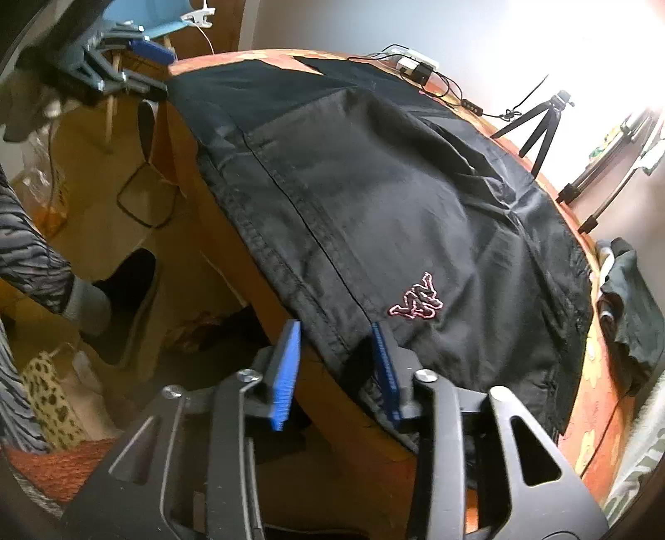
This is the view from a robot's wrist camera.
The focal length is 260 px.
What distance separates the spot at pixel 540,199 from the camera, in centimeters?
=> 26.3 centimeters
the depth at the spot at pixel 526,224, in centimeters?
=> 21.0 centimeters
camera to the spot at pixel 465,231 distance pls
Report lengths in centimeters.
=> 17.8 centimeters
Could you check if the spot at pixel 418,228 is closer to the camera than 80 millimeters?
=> no
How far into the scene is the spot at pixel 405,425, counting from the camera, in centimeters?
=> 6.4 centimeters
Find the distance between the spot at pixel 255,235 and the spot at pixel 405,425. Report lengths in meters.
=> 0.114 meters
